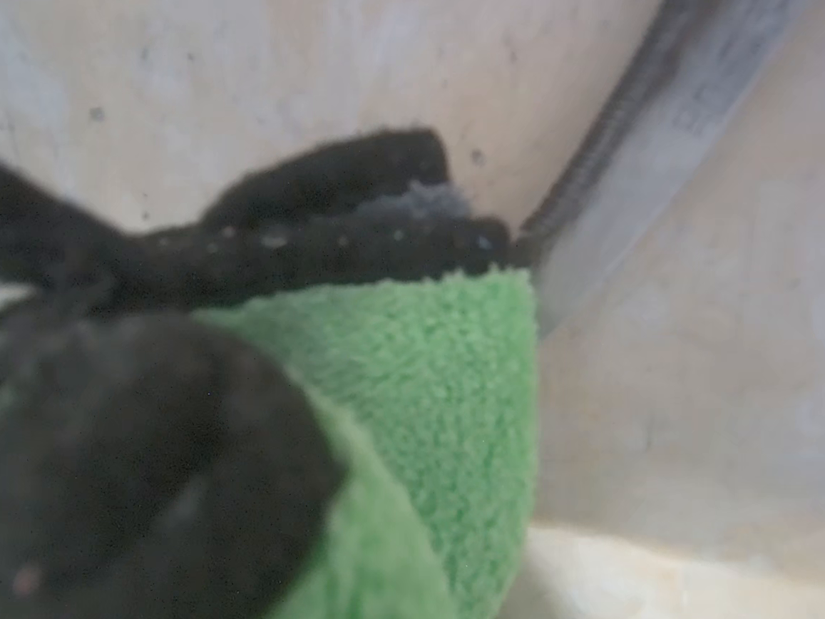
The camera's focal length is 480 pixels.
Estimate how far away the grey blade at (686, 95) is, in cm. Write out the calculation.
Real size ≈ 1.5 cm
Edges: (630, 64), (727, 119)
Size in the image = √((727 - 630)² + (119 - 64)²) = 112 px
Depth = focal length · real size / size in the image = 480 · 1.5 / 112 = 6.4 cm
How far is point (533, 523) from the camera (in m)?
0.104
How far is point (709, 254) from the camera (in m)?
0.073
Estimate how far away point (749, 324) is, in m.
0.075
